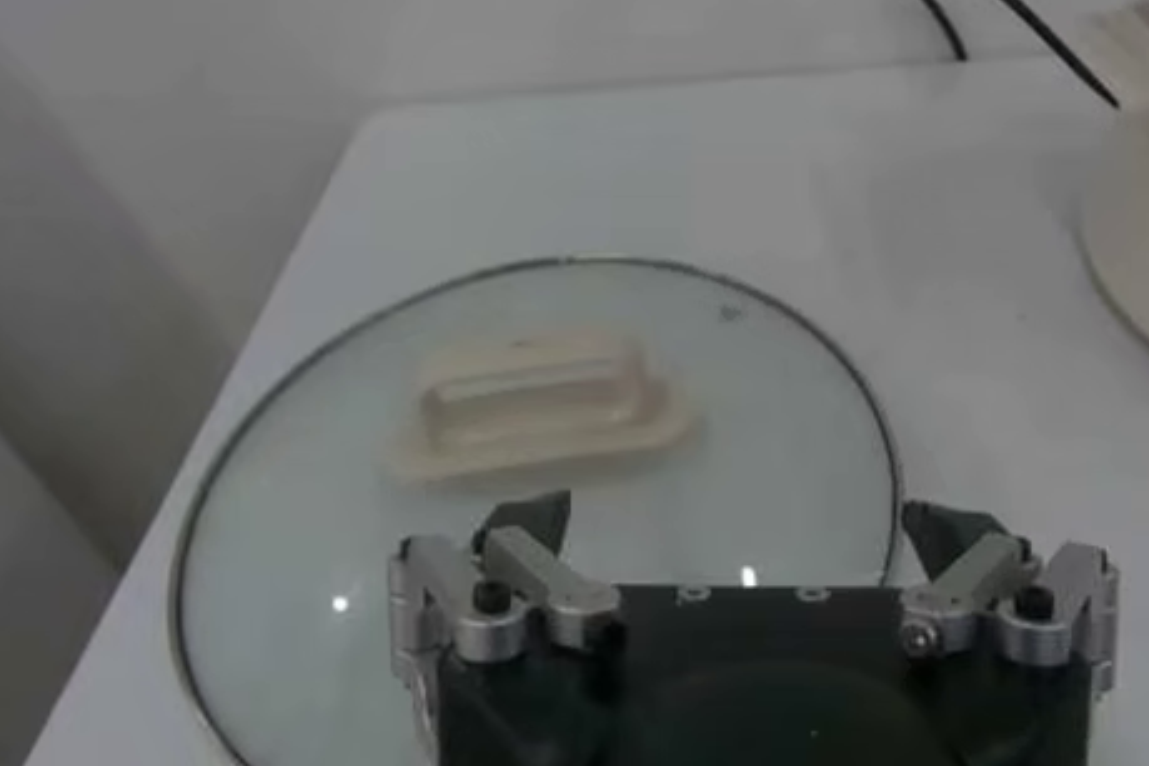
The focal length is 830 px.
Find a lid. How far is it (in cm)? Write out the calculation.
Position in the image: (749, 501)
Opposite edges: (170, 629), (845, 361)
Apparent size = √((845 - 170)² + (629 - 361)²) = 726 px
Real size ≈ 28.7 cm
Distance = focal length × real size / apparent size = 830 × 28.7 / 726 = 32.8 cm
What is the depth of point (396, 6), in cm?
57.7
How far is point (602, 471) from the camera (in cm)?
33.6
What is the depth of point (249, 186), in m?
0.65
